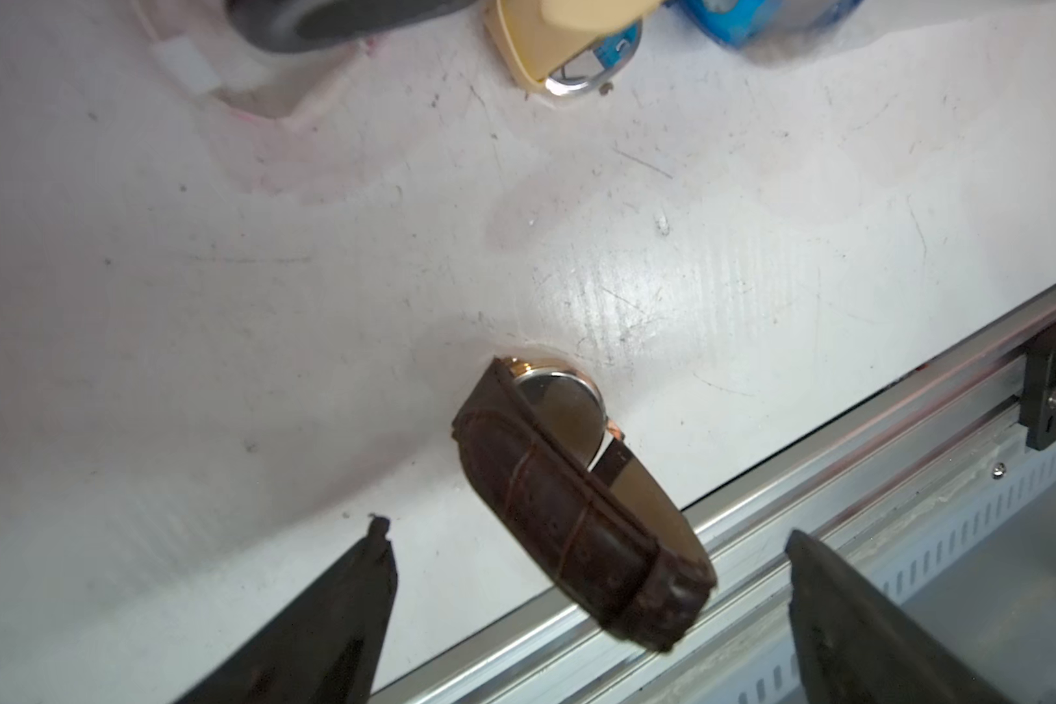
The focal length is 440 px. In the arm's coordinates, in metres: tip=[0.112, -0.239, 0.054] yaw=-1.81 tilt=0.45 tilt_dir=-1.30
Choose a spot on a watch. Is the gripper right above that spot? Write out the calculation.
Watch: at (567, 479)
Going straight down, the gripper lands at: (585, 562)
Offset right in the image ≈ -0.004 m
Offset up in the image ≈ 0.020 m
Image right, in the arm's axes = (cos(yaw), sin(yaw)) = (cos(-1.81), sin(-1.81)) = (-0.237, -0.972)
Image up, in the arm's axes = (-sin(yaw), cos(yaw)) = (0.972, -0.237)
Move = offset right · image right + offset up · image up = -0.004 · (-0.237, -0.972) + 0.020 · (0.972, -0.237) = (0.020, -0.001) m
New position = tip + move = (0.112, -0.239) + (0.020, -0.001) = (0.132, -0.240) m
Length of the move = √(0.020² + (-0.001)²) = 0.02002 m
Lined up (within 0.02 m)? 0.02002 ≥ 0.02, so no
